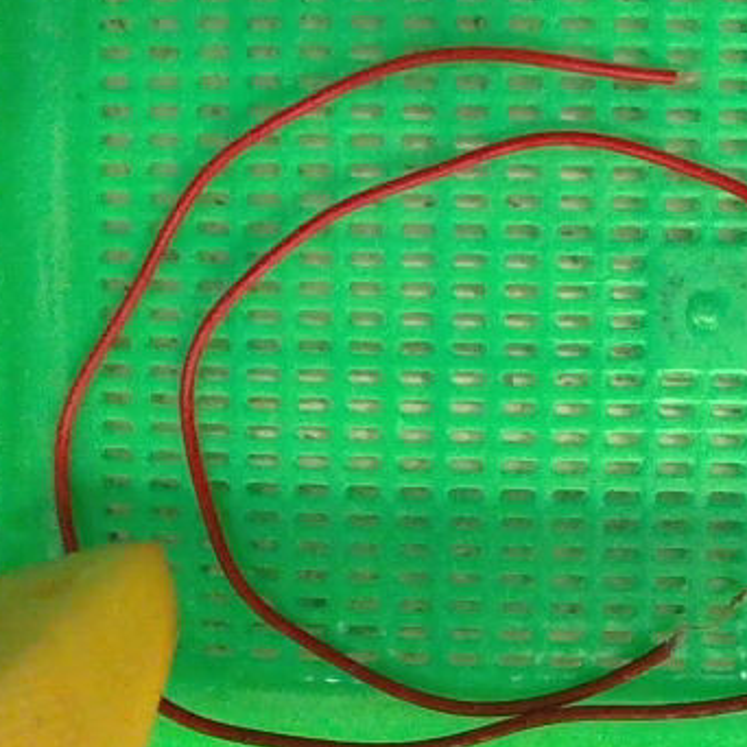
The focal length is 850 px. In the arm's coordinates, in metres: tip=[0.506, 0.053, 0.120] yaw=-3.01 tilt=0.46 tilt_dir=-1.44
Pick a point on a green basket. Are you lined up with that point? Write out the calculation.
Green basket: pixel (553, 413)
Going straight down, the gripper lands at: (488, 427)
Offset right in the picture ≈ 0.015 m
Offset up in the picture ≈ 0.003 m
Picture right, in the arm's axes = (cos(yaw), sin(yaw)) = (cos(-3.01), sin(-3.01)) = (-0.991, -0.131)
Picture up, in the arm's axes = (-sin(yaw), cos(yaw)) = (0.131, -0.991)
Move = offset right × picture right + offset up × picture up = 0.015 × (-0.991, -0.131) + 0.003 × (0.131, -0.991) = (-0.014, -0.005) m
New position = tip + move = (0.506, 0.053) + (-0.014, -0.005) = (0.492, 0.048) m
Distance to move = √((-0.014)² + (-0.005)²) = 0.015 m
Lined up (within 0.02 m)? 0.015 < 0.02, so yes
